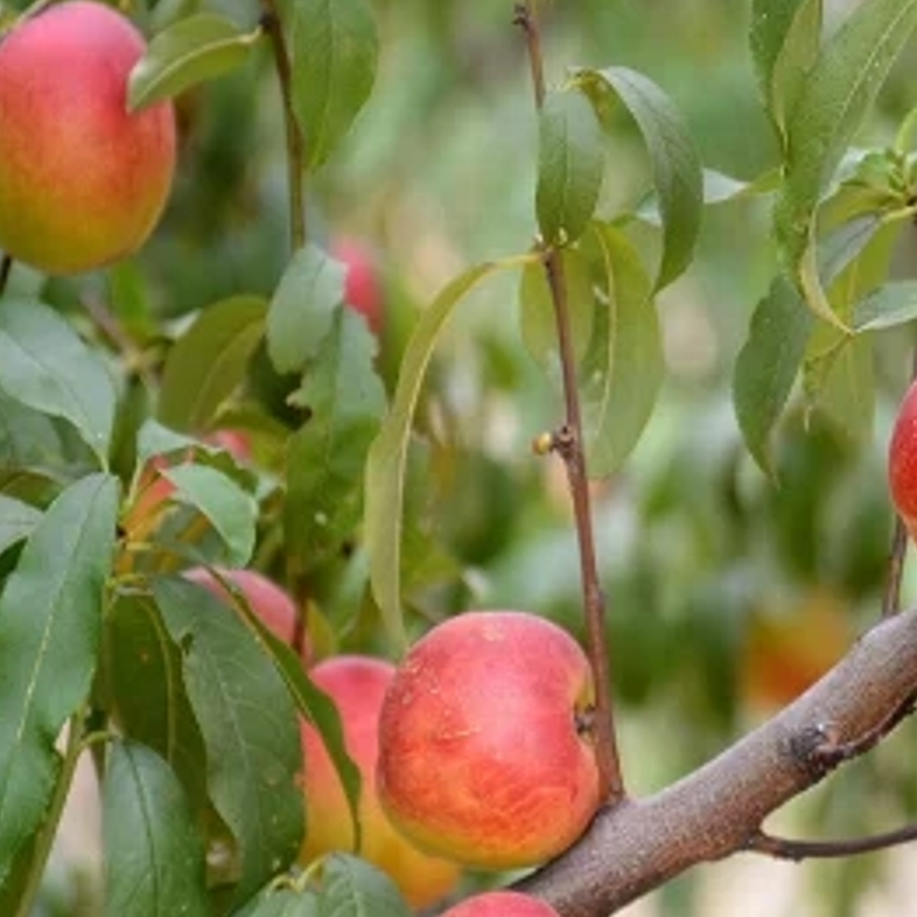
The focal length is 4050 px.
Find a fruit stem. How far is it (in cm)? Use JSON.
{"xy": [568, 355], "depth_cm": 92.4}
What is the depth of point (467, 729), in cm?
91.7
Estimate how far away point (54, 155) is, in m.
1.033
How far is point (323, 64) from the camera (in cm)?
102.1
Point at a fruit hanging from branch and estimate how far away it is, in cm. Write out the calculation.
Location: (68, 141)
Edge pixels: (64, 5), (68, 274)
Span in the image = √((68 − 64)² + (274 − 5)²) = 269 px
Real span ≈ 6.9 cm
Depth = focal length × real span / span in the image = 4050 × 6.9 / 269 = 103.9 cm
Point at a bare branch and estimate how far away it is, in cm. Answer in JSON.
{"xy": [904, 831], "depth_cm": 91.5}
